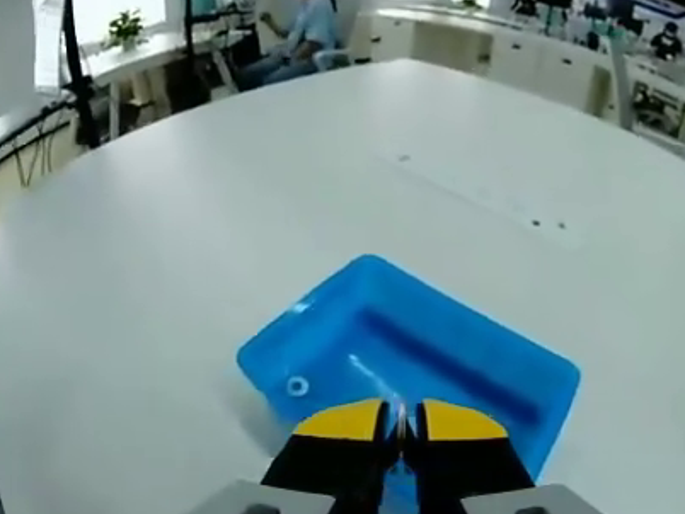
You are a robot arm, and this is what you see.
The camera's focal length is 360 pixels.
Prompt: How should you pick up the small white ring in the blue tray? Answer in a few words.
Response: Pinch it gently by its edges.

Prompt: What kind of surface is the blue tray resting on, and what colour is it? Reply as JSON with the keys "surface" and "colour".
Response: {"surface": "table", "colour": "white"}

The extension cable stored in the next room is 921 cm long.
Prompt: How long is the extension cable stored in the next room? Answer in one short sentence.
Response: The extension cable is 921 cm long.

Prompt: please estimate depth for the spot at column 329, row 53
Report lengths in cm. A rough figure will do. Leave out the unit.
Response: 188

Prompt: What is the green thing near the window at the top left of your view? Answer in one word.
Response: Plant

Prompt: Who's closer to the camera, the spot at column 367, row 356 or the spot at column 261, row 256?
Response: spot at column 367, row 356

